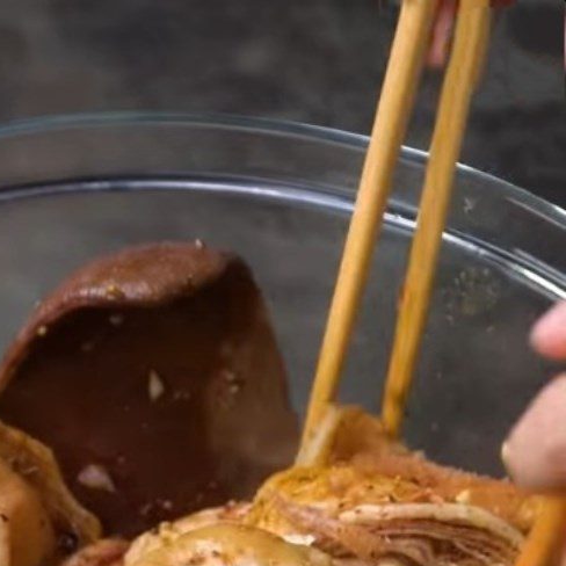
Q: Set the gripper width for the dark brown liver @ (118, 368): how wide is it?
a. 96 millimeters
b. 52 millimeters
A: a
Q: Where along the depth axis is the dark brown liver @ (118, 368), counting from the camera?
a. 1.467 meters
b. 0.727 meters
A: b
